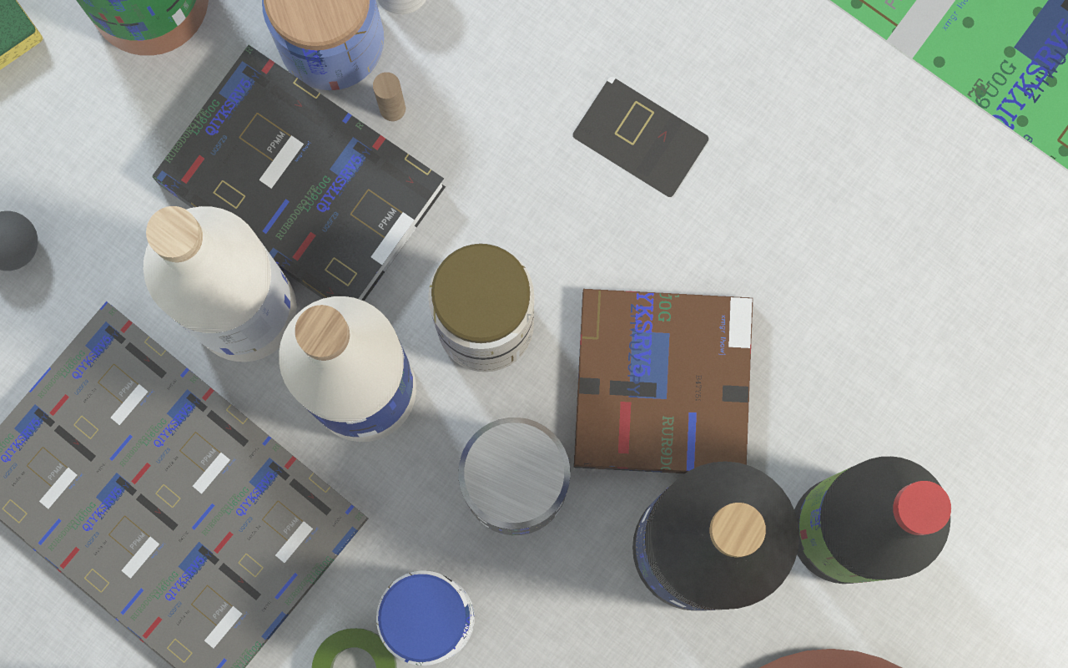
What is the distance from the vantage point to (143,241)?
1.488m

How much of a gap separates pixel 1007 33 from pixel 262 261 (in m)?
1.379

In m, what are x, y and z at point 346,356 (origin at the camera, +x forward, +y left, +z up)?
(1.213, 0.110, -0.013)

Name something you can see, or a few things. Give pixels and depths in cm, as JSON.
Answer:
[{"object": "card", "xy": [640, 137], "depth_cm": 149.9}, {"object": "can", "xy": [514, 475], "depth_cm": 135.6}]

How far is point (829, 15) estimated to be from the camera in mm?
1513

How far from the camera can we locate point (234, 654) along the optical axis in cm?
143.1

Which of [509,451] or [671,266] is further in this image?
[671,266]

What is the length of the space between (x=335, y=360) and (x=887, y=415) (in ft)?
1.504

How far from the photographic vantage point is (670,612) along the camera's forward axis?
1453 millimetres

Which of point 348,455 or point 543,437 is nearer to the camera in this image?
point 543,437

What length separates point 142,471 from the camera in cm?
144.8

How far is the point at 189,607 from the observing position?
4.709ft

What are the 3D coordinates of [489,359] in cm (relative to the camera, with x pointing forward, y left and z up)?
(140.2, 3.0, -1.7)

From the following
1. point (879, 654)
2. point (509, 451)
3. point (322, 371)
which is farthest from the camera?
point (879, 654)

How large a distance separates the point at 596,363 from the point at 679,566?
27.6cm

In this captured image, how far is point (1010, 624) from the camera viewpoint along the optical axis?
145.3cm

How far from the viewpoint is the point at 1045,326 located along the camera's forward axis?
4.861 feet

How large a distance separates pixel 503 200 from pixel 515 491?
243 mm
